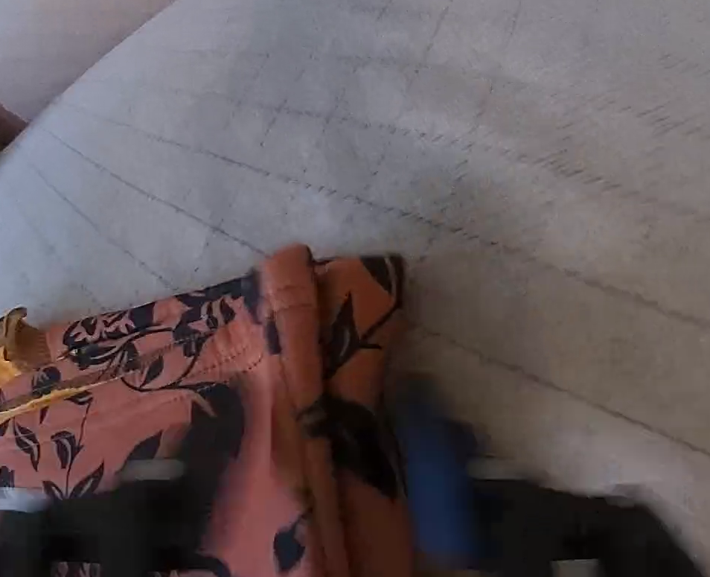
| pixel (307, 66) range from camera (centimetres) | 21.4 |
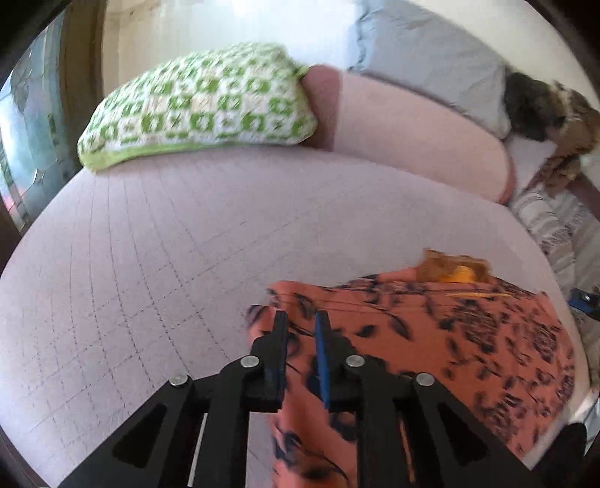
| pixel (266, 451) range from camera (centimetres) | 13.0 |
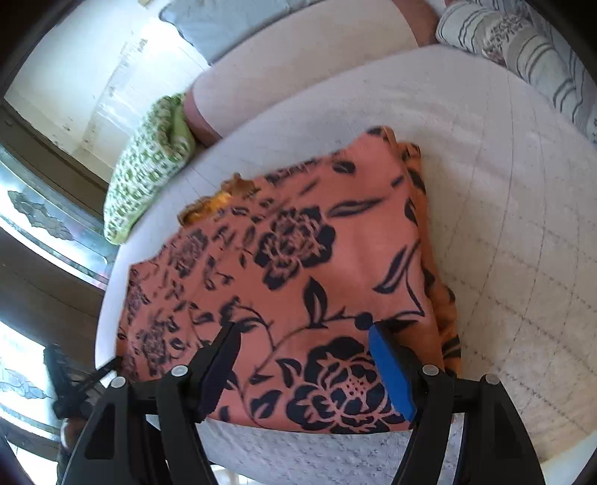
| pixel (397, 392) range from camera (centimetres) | 7.3 |
